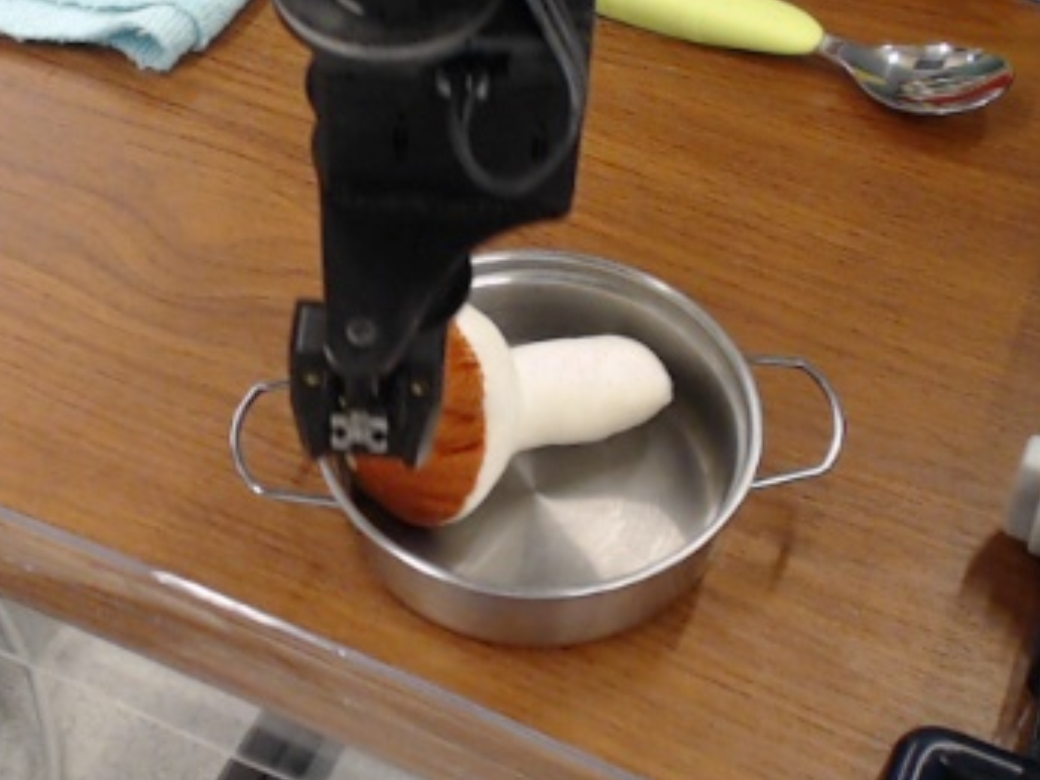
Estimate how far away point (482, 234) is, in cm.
33.1
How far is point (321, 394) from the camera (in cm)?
34.3
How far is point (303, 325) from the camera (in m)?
0.34
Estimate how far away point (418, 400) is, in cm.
34.1
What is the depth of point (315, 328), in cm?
33.5
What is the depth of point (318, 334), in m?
0.34
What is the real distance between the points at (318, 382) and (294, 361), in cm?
0.8
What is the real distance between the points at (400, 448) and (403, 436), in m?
0.005
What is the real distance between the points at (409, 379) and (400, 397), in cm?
0.7
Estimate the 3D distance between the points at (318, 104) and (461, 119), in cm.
2.5
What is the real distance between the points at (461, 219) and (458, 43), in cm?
4.2
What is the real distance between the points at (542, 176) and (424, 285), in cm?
2.9
